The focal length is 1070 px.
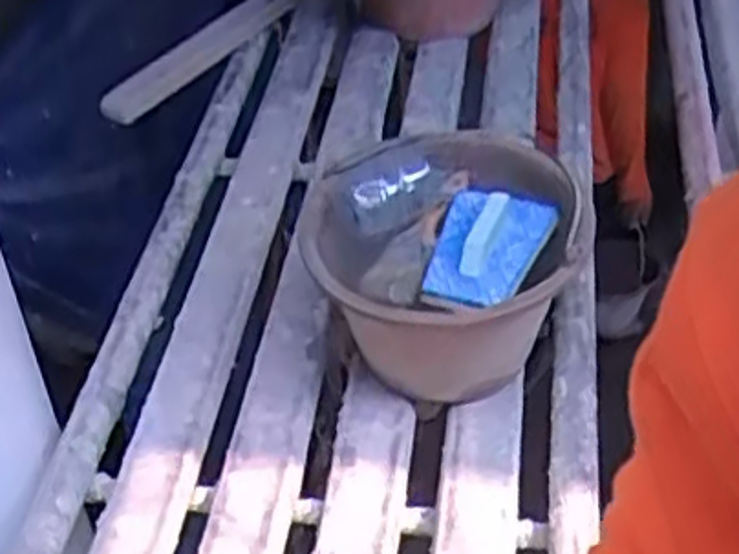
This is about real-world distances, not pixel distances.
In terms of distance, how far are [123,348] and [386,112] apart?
1.474 feet

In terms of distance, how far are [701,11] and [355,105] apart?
0.498 m

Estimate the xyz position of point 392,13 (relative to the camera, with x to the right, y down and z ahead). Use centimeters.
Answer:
(3.0, -34.8, 141.6)

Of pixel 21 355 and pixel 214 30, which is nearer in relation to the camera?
pixel 21 355

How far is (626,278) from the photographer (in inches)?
113.27

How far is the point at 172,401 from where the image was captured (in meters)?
1.002

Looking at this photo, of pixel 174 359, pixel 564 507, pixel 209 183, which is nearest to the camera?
pixel 564 507

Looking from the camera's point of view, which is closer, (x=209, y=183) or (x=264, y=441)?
(x=264, y=441)

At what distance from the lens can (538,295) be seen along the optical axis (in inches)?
33.97

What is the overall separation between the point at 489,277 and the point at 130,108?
64.8 cm

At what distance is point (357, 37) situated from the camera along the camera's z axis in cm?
142.8

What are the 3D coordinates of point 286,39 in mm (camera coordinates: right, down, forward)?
(-110, -315, 1416)

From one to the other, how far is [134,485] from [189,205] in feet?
1.268

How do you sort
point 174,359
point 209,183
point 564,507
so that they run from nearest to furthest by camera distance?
point 564,507
point 174,359
point 209,183

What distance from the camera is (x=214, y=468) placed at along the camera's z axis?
96.4 centimetres

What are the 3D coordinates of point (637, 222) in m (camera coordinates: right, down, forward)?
(0.709, -0.145, 2.860)

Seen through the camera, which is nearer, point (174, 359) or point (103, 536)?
point (103, 536)

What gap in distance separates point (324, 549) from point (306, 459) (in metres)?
0.103

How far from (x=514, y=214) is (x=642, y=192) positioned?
6.688 feet

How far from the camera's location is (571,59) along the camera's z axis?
1358mm

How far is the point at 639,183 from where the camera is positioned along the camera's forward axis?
9.450 ft

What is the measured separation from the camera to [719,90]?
1304 mm

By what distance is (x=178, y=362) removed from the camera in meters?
1.031
